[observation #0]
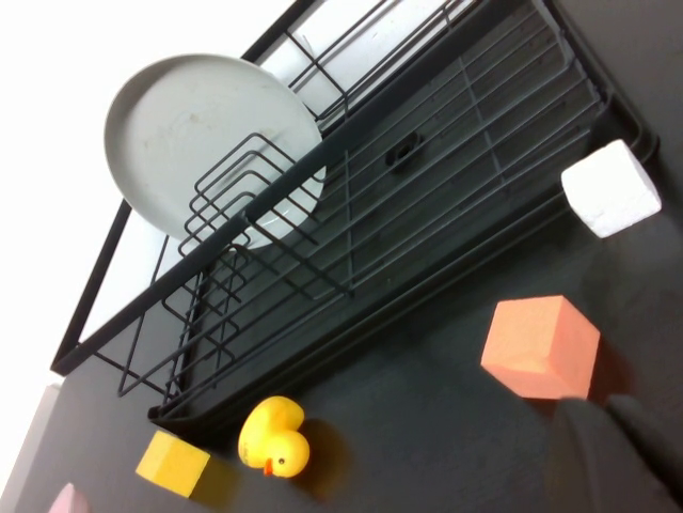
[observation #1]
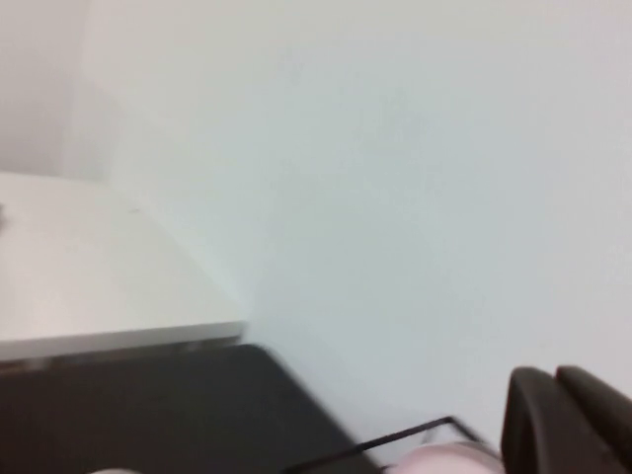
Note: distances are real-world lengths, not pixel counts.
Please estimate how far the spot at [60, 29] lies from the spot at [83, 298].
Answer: 63.7 centimeters or so.
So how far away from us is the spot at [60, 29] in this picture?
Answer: 122.4 centimeters from the camera.
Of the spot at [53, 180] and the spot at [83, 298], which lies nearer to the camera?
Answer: It's the spot at [83, 298].
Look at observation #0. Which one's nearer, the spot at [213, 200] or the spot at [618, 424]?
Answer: The spot at [618, 424], by the look of it.
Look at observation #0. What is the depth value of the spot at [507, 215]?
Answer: Close to 40.6 centimeters.
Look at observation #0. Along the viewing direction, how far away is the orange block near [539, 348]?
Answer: Its depth is about 31.1 centimeters.
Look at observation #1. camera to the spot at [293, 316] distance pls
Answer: It's 94.0 centimeters away.
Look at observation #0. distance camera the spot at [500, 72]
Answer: Roughly 54.8 centimeters from the viewpoint.
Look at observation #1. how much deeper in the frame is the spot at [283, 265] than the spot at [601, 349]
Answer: Looks like 32.8 centimeters.
